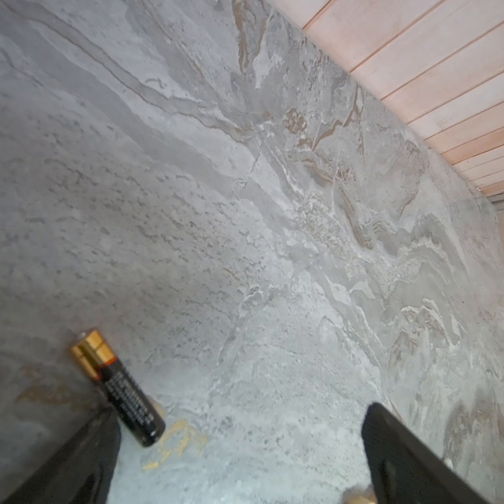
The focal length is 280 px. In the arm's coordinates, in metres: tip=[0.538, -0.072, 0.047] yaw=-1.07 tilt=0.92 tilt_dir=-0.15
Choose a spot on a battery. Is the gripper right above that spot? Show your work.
Battery: at (118, 388)
Spot straight below the gripper: (190, 404)
Error right in the image ≈ -0.032 m
Error up in the image ≈ 0.011 m
Image right, in the arm's axes = (cos(yaw), sin(yaw)) = (cos(-1.07), sin(-1.07)) = (0.480, -0.877)
Image up, in the arm's axes = (-sin(yaw), cos(yaw)) = (0.877, 0.480)
Move = error right × image right + error up × image up = -0.032 × (0.480, -0.877) + 0.011 × (0.877, 0.480) = (-0.006, 0.033) m
Goal = tip + move = (0.538, -0.072) + (-0.006, 0.033) = (0.532, -0.039) m
Distance to move = √((-0.006)² + 0.033²) = 0.034 m
Lined up (within 0.02 m)? 0.034 ≥ 0.02, so no
